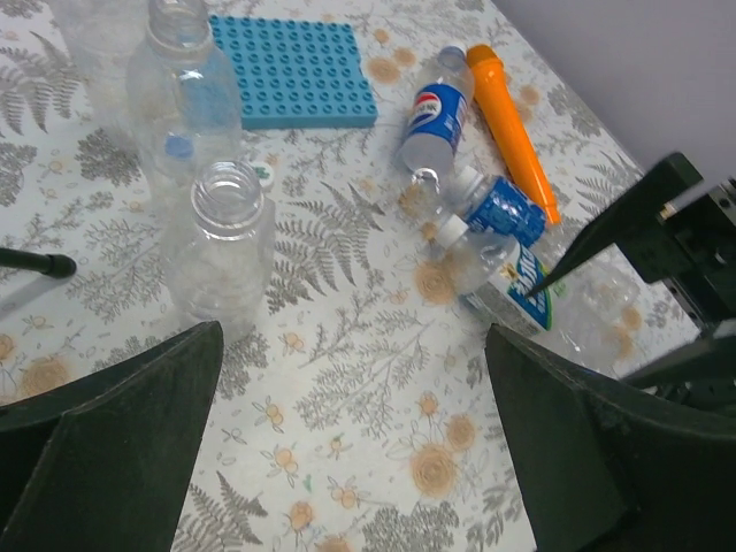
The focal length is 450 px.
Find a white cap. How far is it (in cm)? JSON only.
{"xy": [453, 229], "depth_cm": 41.8}
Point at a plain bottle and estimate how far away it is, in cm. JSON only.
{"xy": [182, 85], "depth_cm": 24.2}
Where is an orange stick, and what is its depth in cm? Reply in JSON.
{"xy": [491, 94], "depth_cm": 52.0}
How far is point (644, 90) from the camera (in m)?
0.595
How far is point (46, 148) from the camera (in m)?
0.379
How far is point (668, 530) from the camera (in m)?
0.066
